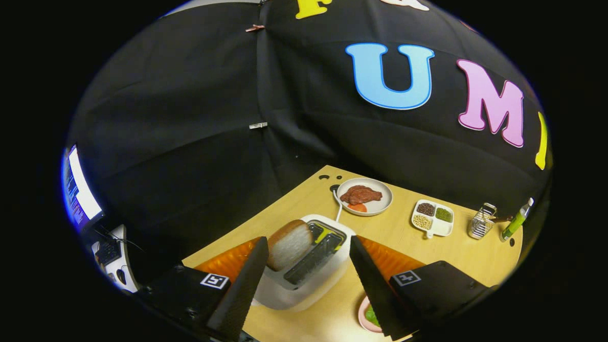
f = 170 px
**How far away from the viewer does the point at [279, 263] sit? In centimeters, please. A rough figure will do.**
19

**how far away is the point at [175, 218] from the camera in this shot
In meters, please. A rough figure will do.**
0.59

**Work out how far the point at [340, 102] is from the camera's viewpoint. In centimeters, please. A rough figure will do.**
65

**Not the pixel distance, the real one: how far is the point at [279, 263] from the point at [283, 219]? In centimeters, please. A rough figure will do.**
34

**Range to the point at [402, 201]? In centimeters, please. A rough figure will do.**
53

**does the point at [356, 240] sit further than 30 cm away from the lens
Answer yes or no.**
no

